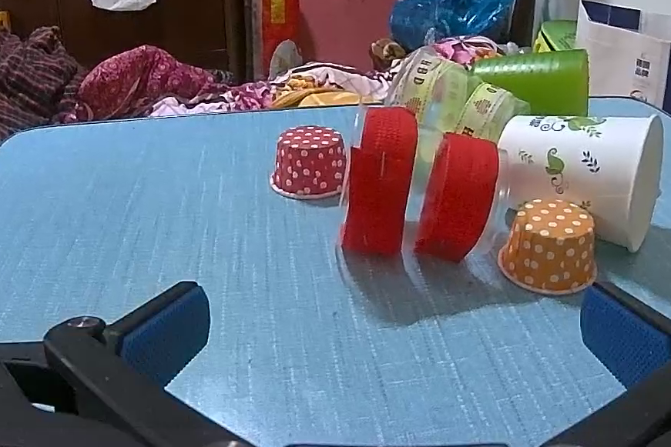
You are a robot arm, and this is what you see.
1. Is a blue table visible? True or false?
true
